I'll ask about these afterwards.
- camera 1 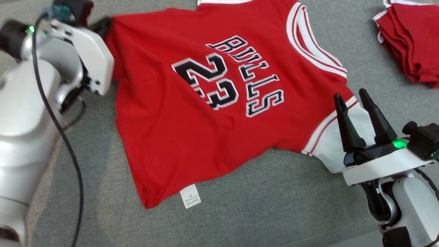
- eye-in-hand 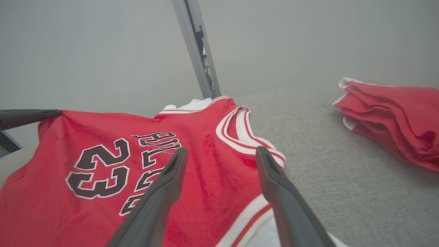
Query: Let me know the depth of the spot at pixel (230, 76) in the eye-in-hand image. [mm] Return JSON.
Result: {"value_mm": 634}
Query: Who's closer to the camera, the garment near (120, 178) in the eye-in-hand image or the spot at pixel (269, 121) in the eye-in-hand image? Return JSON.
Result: {"value": "garment near (120, 178) in the eye-in-hand image"}
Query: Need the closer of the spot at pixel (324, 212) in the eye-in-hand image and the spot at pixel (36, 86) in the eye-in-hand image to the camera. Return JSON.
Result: {"value": "spot at pixel (324, 212) in the eye-in-hand image"}
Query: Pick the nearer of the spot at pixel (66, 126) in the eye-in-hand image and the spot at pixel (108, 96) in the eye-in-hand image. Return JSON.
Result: {"value": "spot at pixel (66, 126) in the eye-in-hand image"}
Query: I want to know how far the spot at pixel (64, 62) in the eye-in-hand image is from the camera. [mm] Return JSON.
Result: {"value_mm": 588}
